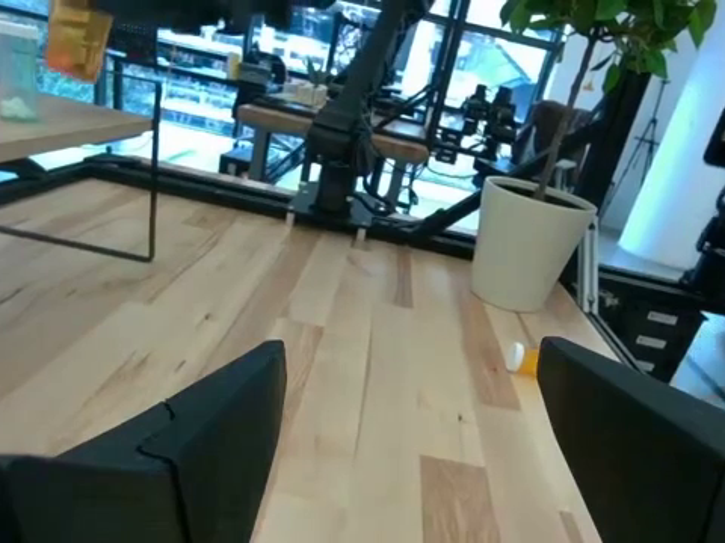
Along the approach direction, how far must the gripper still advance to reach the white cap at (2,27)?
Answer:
Roughly 25.3 cm.
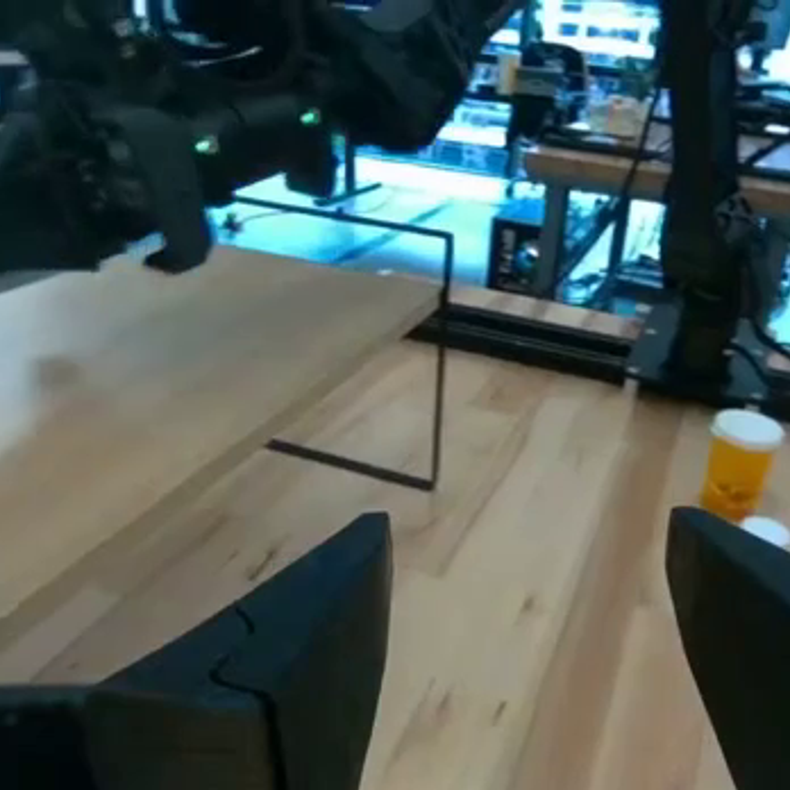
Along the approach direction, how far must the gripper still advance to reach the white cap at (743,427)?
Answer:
Roughly 36.9 cm.
